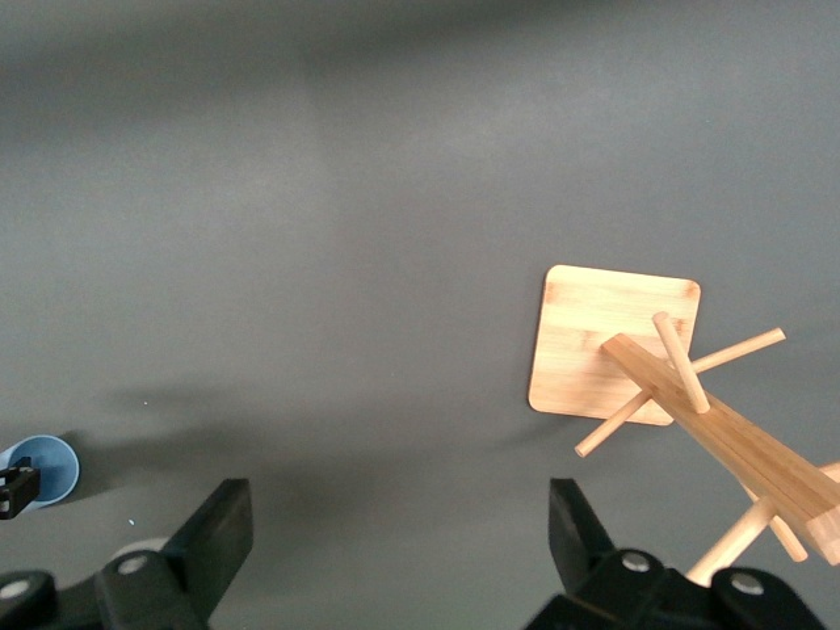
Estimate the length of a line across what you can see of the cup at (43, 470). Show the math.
Actual size ≈ 8.2 cm
Endpoints: (24, 438), (60, 499)
Size in pixels = √((60 − 24)² + (499 − 438)²) = 71 px
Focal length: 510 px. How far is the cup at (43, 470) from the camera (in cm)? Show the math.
Distance = focal length × actual size / size in pixels = 510 × 8.2 / 71 = 58.9 cm
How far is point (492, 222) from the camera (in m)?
0.535
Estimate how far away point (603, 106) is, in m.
0.510
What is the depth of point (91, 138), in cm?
54.5
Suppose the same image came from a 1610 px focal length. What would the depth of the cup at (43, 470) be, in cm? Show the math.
Distance = focal length × actual size / size in pixels = 1610 × 8.2 / 71 = 185.9 cm
